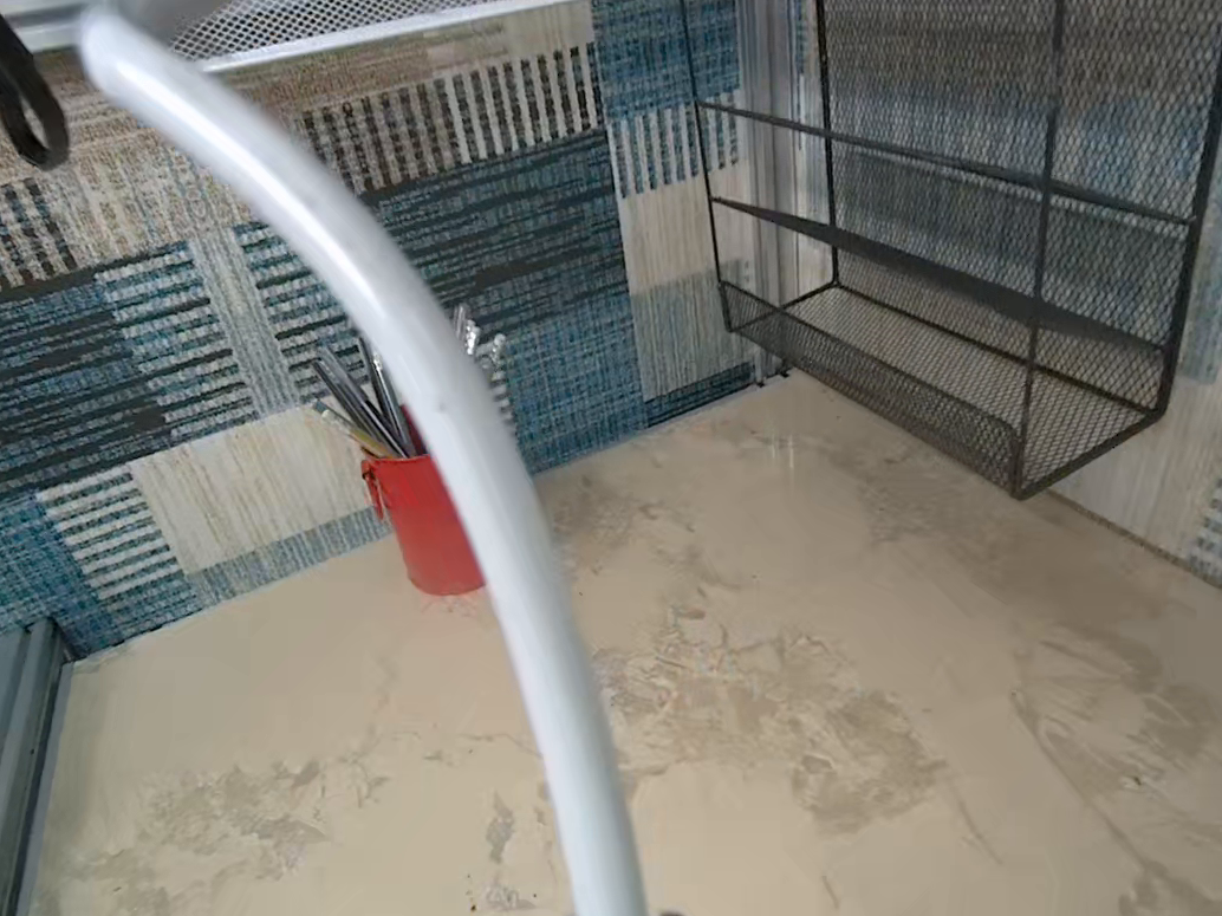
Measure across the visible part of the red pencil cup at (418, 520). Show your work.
True size ≈ 10.8 cm
Edge pixels: (393, 460), (450, 594)
Size in the image = √((450 - 393)² + (594 - 460)²) = 146 px
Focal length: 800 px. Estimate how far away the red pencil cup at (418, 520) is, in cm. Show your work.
Distance from the camera = focal length · true size / size in the image = 800 · 10.8 / 146 = 59.2 cm
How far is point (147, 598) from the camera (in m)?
0.719
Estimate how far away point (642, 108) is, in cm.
71.0
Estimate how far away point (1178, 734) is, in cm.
42.1
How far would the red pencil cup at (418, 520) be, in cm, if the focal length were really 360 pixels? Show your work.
Distance from the camera = focal length · true size / size in the image = 360 · 10.8 / 146 = 26.6 cm
